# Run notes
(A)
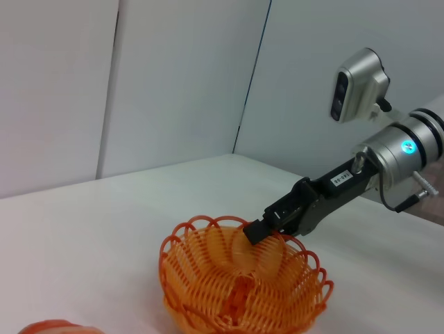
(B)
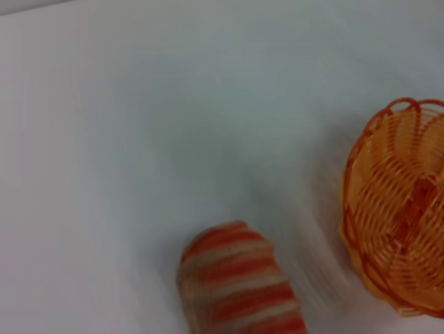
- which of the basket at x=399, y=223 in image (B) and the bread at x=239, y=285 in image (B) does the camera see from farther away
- That's the basket.
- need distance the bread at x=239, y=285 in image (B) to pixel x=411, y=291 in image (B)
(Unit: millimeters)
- ~115 mm
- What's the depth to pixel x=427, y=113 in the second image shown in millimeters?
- That's 326 mm.
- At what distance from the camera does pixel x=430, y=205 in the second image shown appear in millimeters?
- The camera is 313 mm from pixel x=430, y=205 in the second image shown.
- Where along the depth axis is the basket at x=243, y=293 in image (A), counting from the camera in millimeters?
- Maybe 354 mm.
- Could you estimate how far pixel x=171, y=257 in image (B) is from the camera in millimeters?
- 251 mm from the camera.
